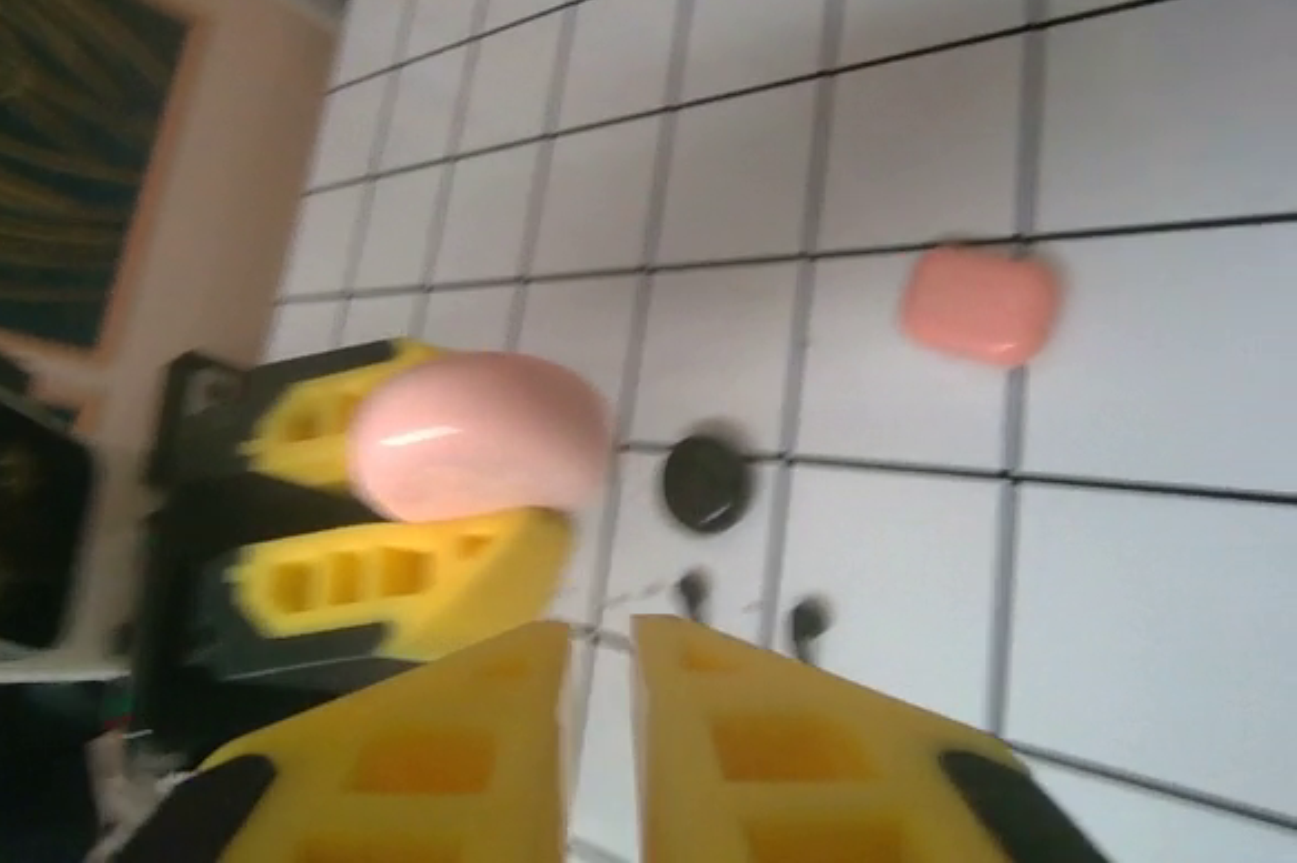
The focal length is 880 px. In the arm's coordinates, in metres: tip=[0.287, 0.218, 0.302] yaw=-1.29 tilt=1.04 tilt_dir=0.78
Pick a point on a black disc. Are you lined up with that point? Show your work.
Black disc: pixel (706, 472)
Going straight down, the gripper lands at: (1141, 683)
Gap right in the image ~ -0.158 m
Gap up in the image ~ 0.099 m
Image right, in the arm's axes = (cos(yaw), sin(yaw)) = (cos(-1.29), sin(-1.29)) = (0.277, -0.961)
Image up, in the arm's axes = (-sin(yaw), cos(yaw)) = (0.961, 0.277)
Move = gap right * image right + gap up * image up = -0.158 * (0.277, -0.961) + 0.099 * (0.961, 0.277) = (0.051, 0.179) m
Target = tip + move = (0.287, 0.218) + (0.051, 0.179) = (0.338, 0.397) m
Distance to move = sqrt(0.051**2 + 0.179**2) = 0.186 m
Lined up (within 0.02 m)? 0.186 >= 0.02, so no
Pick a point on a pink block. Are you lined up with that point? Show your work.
Pink block: pixel (977, 305)
Going straight down, the gripper lands at: (1141, 683)
Gap right in the image ~ -0.022 m
Gap up in the image ~ 0.143 m
Image right, in the arm's axes = (cos(yaw), sin(yaw)) = (cos(-1.29), sin(-1.29)) = (0.277, -0.961)
Image up, in the arm's axes = (-sin(yaw), cos(yaw)) = (0.961, 0.277)
Move = gap right * image right + gap up * image up = -0.022 * (0.277, -0.961) + 0.143 * (0.961, 0.277) = (0.131, 0.061) m
Target = tip + move = (0.287, 0.218) + (0.131, 0.061) = (0.418, 0.279) m
Distance to move = sqrt(0.131**2 + 0.061**2) = 0.145 m
Lined up (within 0.02 m)? 0.145 >= 0.02, so no
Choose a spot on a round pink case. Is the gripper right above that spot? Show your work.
Round pink case: pixel (474, 430)
Going straight down, the gripper lands at: (1141, 683)
Gap right in the image ~ -0.045 m
Gap up in the image ~ 0.040 m
Image right, in the arm's axes = (cos(yaw), sin(yaw)) = (cos(-1.29), sin(-1.29)) = (0.277, -0.961)
Image up, in the arm's axes = (-sin(yaw), cos(yaw)) = (0.961, 0.277)
Move = gap right * image right + gap up * image up = -0.045 * (0.277, -0.961) + 0.040 * (0.961, 0.277) = (0.026, 0.054) m
Target = tip + move = (0.287, 0.218) + (0.026, 0.054) = (0.313, 0.272) m
Distance to move = sqrt(0.026**2 + 0.054**2) = 0.060 m
Lined up (within 0.02 m)? 0.060 >= 0.02, so no
